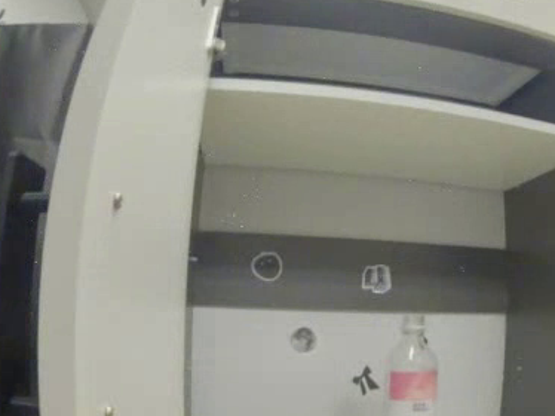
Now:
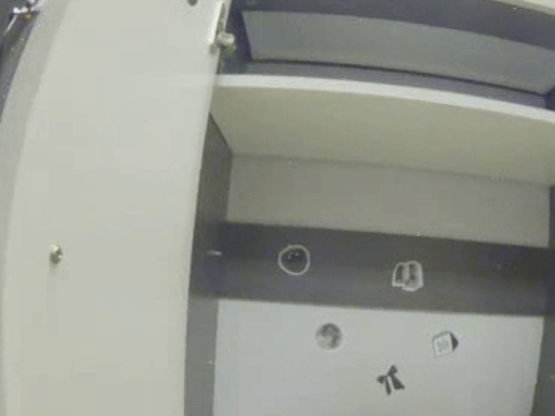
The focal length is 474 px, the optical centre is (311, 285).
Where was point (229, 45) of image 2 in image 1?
[220, 51]
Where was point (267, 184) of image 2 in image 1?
[239, 194]
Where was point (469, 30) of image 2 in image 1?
[432, 46]
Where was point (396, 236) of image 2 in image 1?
[364, 241]
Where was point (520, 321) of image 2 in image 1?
[484, 319]
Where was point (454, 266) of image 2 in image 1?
[420, 269]
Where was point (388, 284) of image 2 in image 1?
[357, 287]
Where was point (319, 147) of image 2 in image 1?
[292, 155]
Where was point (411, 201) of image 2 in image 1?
[377, 207]
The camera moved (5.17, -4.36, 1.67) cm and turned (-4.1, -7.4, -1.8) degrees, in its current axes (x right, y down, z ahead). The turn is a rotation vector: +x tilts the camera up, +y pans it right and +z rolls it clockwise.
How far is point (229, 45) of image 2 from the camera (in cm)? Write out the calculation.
Match in image 1: (220, 51)
Lens distortion: too large to triangulate
Depth ≈ 41.3 cm
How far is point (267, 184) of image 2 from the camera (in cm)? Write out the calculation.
Match in image 1: (239, 194)
Lens distortion: too large to triangulate
Depth ≈ 67.9 cm
